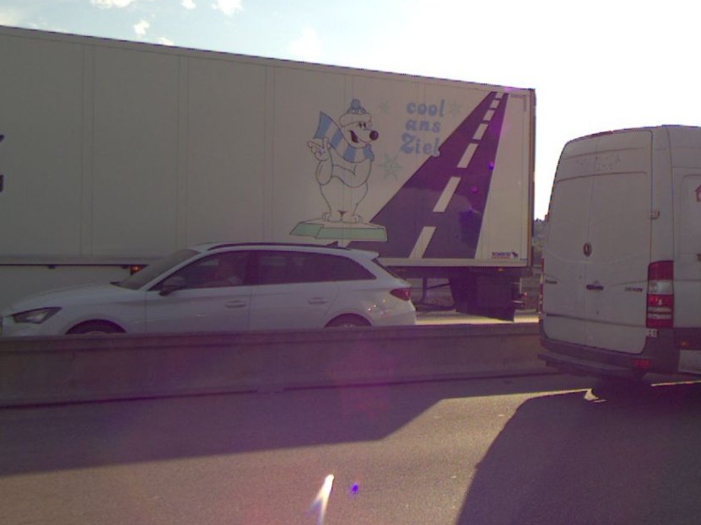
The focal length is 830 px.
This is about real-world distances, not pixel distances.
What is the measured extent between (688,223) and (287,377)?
4.10 metres

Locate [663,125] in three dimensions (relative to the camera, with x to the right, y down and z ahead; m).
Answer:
(2.84, -1.20, 7.27)

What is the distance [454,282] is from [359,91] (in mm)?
3786

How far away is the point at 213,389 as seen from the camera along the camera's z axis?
26.3 feet

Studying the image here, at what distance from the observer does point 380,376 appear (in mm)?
8707

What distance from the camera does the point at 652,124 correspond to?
23.6 ft

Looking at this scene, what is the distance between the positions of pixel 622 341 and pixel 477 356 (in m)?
2.44

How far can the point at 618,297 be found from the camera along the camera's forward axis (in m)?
6.93

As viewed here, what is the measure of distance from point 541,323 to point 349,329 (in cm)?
208

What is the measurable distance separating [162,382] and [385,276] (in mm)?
3012

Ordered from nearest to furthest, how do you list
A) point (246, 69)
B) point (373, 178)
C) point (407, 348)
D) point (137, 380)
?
point (137, 380), point (407, 348), point (246, 69), point (373, 178)

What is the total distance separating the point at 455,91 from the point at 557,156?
6012 millimetres

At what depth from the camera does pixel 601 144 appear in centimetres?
698

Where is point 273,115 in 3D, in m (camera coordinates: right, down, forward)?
(-1.08, -2.03, 12.11)

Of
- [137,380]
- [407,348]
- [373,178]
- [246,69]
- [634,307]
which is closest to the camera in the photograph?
[634,307]

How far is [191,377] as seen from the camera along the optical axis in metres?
8.03

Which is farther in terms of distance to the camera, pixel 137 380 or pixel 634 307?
pixel 137 380

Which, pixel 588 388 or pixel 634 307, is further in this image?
pixel 588 388

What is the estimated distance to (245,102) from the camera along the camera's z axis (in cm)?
1197

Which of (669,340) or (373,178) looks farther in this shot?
(373,178)

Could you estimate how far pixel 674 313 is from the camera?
7173 millimetres

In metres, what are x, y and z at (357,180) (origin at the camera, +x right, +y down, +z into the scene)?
(0.12, -1.20, 12.62)

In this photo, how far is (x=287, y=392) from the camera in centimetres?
807
